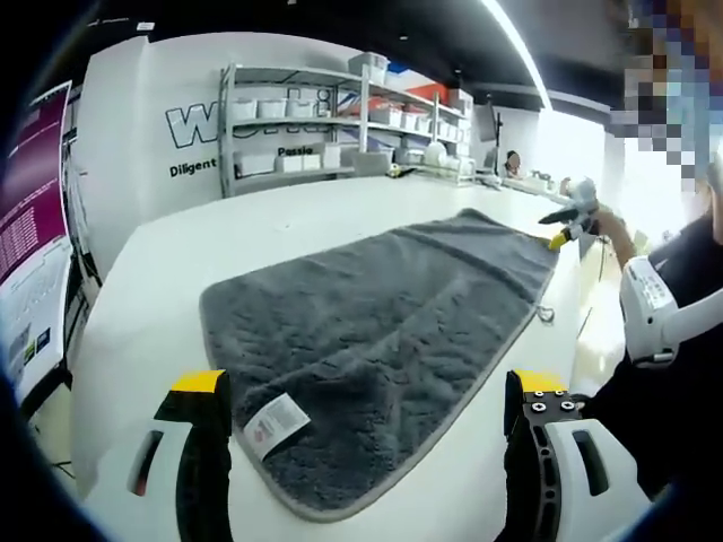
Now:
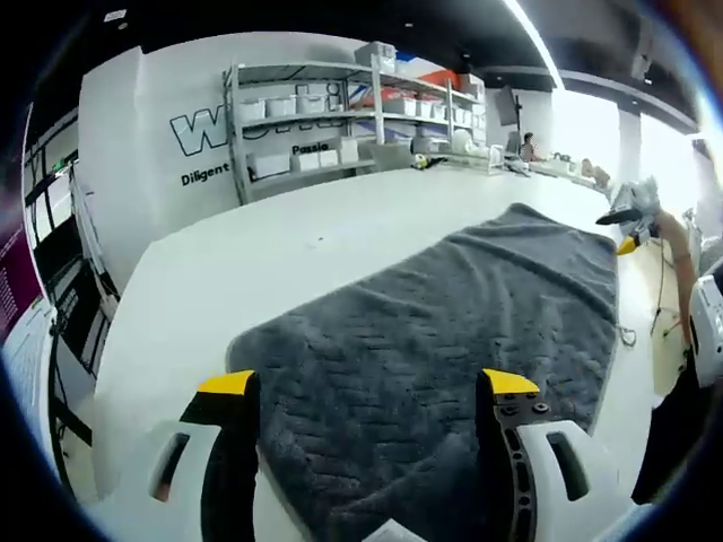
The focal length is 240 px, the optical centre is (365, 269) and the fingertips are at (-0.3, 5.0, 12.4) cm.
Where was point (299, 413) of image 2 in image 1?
[243, 328]
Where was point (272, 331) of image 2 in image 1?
[237, 281]
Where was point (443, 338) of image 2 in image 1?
[361, 292]
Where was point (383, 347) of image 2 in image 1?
[313, 293]
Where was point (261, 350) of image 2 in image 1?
[226, 291]
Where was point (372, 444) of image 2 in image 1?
[288, 347]
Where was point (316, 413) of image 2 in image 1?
[255, 329]
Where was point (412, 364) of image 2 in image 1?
[331, 305]
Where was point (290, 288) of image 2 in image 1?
[256, 257]
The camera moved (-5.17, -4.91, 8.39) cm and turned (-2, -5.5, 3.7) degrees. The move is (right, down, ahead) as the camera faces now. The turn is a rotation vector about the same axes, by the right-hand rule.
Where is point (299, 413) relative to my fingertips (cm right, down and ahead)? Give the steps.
In image 1: (243, 328)
Lens distortion: too large to triangulate
Depth ~ 15.6 cm
Right of the camera ~ -5.1 cm
Down from the camera ~ 11.1 cm
Offset = (right, down, depth) - fingertips = (-5.1, 11.1, 15.6) - (-0.3, 5.0, 12.4) = (-4.8, 6.1, 3.2) cm
Between the fingers? no
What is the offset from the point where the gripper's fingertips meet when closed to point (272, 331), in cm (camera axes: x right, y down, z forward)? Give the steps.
In image 1: (237, 281)
Lens distortion: small
With the camera's turn undone = (237, 281) rotated by (2, 5.5, -3.7) degrees = (266, 279)
Parallax in y = 279 - 331 = -52 px
Pixels from centre = 279 - 269 = 10 px
Depth = (focal length * move down - pixels from centre * move ahead) / parallax = (240 * (-4.91) - 10 * 8.39) / (-52) = (-1178.4 - 83.9) / (-52) = -1262.3 / (-52) = 24.3 cm
Right of the camera ~ -10.2 cm
Down from the camera ~ 6.7 cm
Offset = (right, down, depth) - fingertips = (-10.2, 6.7, 24.3) - (-0.3, 5.0, 12.4) = (-9.9, 1.7, 11.9) cm
Between the fingers? no
